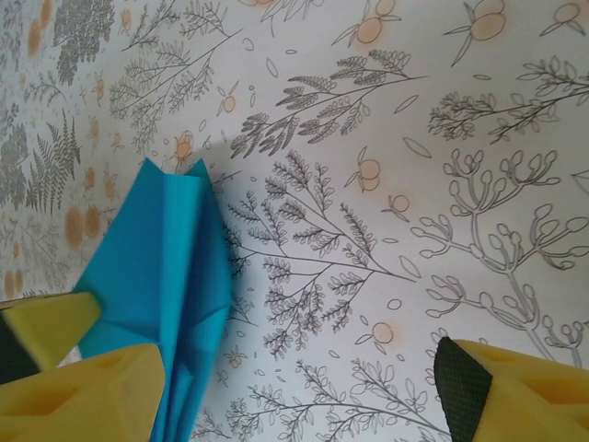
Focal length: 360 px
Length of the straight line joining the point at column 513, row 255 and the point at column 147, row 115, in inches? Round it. It's about 10 in.
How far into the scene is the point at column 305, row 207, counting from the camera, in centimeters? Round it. 18 cm.
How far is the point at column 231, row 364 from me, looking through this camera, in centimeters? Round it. I'd say 21 cm.
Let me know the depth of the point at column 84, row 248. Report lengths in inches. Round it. 13 in, roughly.
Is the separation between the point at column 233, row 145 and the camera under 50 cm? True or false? True.
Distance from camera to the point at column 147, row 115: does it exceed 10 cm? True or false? True.
